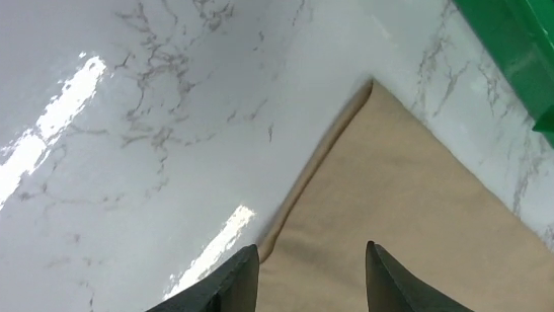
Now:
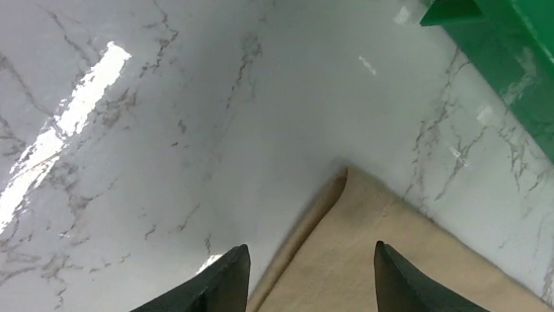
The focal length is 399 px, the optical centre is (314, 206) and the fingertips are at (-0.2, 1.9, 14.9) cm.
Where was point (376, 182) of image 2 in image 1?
[391, 94]
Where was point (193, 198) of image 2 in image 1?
[263, 93]
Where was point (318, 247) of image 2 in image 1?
[349, 142]
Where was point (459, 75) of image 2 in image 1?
[450, 19]
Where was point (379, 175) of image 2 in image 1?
[393, 90]
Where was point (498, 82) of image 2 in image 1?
[478, 28]
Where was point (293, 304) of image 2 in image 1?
[328, 189]
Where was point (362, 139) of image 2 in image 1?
[382, 59]
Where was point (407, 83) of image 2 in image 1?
[414, 21]
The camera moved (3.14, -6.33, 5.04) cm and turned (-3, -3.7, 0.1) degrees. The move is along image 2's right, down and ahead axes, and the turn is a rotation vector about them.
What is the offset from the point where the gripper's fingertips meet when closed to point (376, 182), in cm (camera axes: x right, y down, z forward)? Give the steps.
Match in image 1: (391, 94)
Lens distortion: small
Without the rotation = (391, 94) rotated by (3, 3.7, -0.1) degrees = (419, 69)
Shift in y = 69 - 182 = -113 px
Pixels from centre = 69 - 206 = -137 px
Depth = (focal length · move down - pixels from centre · move ahead) / shift = (399 · (-6.33) - (-137) · 5.04) / (-113) = (-2525.67 - (-690.48)) / (-113) = -1835.19 / (-113) = 16.2 cm
Right of the camera = (x - centre x) · depth / focal length = (376 - 314) · 16.2 / 399 = 2.5 cm
Down from the camera = (y - centre y) · depth / focal length = (182 - 206) · 16.2 / 399 = -1.0 cm
From the fingertips = (right, down, depth) - fingertips = (2.5, -1.0, 16.2) - (-0.2, 1.9, 14.9) = (2.7, -2.9, 1.3) cm
Between the fingers? no
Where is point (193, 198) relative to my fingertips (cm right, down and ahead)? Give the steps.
Match in image 1: (263, 93)
Lens distortion: small
Without the rotation = (263, 93) rotated by (3, 3.7, -0.1) degrees = (288, 71)
Shift in y = 71 - 198 = -127 px
Pixels from centre = 71 - 206 = -135 px
Depth = (focal length · move down - pixels from centre · move ahead) / shift = (399 · (-6.33) - (-135) · 5.04) / (-127) = (-2525.67 - (-680.4)) / (-127) = -1845.27 / (-127) = 14.5 cm
Right of the camera = (x - centre x) · depth / focal length = (193 - 314) · 14.5 / 399 = -4.4 cm
Down from the camera = (y - centre y) · depth / focal length = (198 - 206) · 14.5 / 399 = -0.3 cm
From the fingertips = (right, down, depth) - fingertips = (-4.4, -0.3, 14.5) - (-0.2, 1.9, 14.9) = (-4.2, -2.2, -0.4) cm
Between the fingers? maybe
